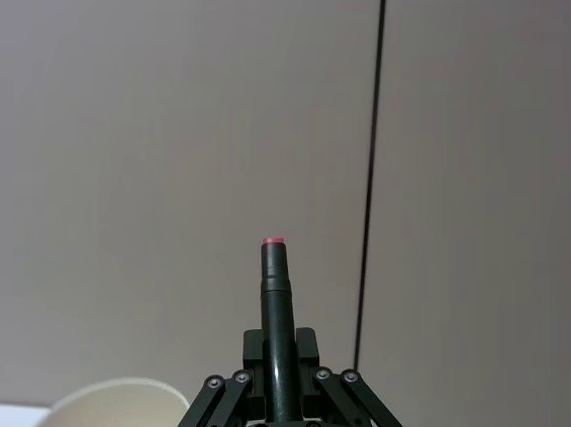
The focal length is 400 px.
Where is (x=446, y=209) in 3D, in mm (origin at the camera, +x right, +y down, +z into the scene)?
(126, -3, 317)

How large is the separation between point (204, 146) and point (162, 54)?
7.7cm

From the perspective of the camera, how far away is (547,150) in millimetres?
302

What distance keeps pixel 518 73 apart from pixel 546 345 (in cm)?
22.2

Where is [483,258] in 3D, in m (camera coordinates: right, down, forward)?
(0.158, 0.037, 0.323)

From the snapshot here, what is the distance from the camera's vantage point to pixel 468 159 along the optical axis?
30.7 cm

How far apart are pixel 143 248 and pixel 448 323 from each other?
0.268 meters

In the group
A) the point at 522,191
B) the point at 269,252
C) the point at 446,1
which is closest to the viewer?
the point at 269,252

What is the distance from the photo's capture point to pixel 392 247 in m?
0.326

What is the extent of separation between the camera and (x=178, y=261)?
1.120 feet

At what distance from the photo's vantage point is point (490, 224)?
12.47 inches

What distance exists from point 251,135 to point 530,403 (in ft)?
1.090

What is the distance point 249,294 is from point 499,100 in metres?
0.247

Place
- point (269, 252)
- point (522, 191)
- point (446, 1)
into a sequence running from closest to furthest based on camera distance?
1. point (269, 252)
2. point (446, 1)
3. point (522, 191)

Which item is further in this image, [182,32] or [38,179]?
[38,179]

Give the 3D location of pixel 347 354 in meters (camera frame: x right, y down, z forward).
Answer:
(0.054, 0.125, 0.350)

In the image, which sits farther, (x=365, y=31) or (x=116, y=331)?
(x=116, y=331)

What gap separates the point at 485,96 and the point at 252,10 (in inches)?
7.15

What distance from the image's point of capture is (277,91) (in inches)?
12.01

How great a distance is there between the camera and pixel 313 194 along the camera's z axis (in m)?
0.321

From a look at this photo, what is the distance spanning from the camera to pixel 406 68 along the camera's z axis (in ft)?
0.970

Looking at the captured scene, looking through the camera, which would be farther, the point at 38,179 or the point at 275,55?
the point at 38,179

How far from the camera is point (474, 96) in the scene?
29.7cm
